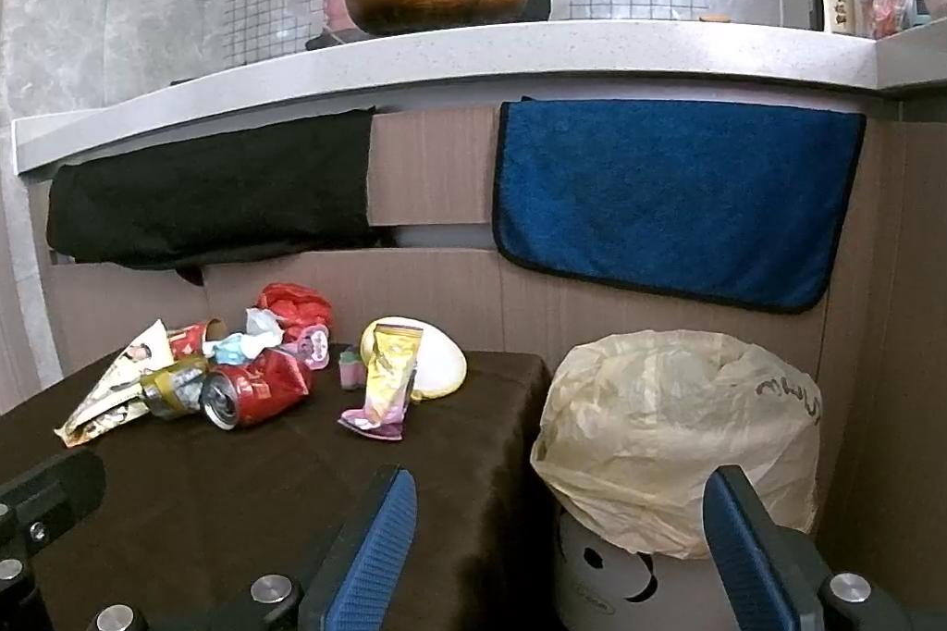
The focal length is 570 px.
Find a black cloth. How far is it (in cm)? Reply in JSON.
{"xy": [276, 190], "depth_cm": 60.6}
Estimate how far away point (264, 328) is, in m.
0.559
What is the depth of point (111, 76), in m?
0.863
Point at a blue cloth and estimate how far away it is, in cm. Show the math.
Position in the image: (682, 198)
Endpoints: (664, 293), (684, 101)
Size in the image = sqrt((684 - 664)^2 + (293 - 101)^2) = 193 px
True size: about 20.0 cm
Distance = focal length * true size / size in the image = 570 * 20.0 / 193 = 59.1 cm
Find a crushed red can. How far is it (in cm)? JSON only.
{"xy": [250, 394], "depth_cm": 43.7}
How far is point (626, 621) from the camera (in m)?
0.455
